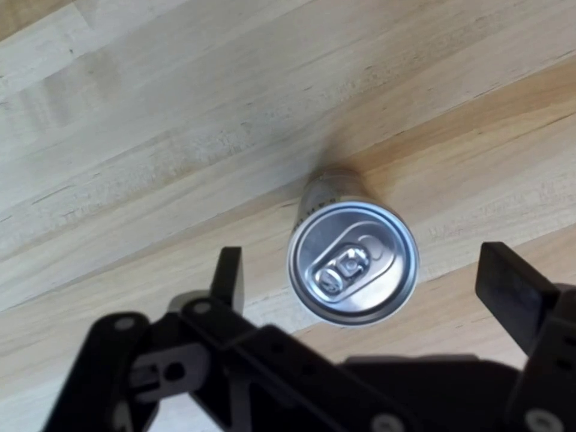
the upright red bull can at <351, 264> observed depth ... 7.5 inches.
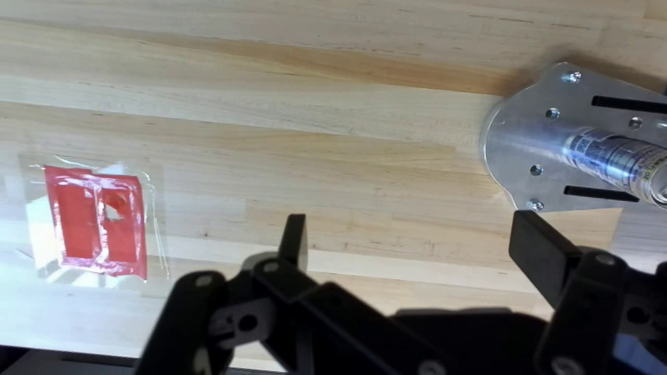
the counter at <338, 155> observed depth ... 19.7 inches.
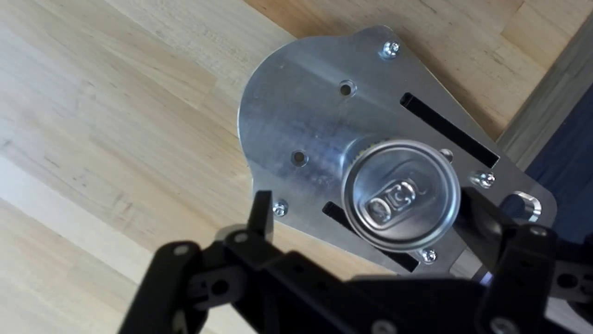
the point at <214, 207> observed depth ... 12.4 inches.
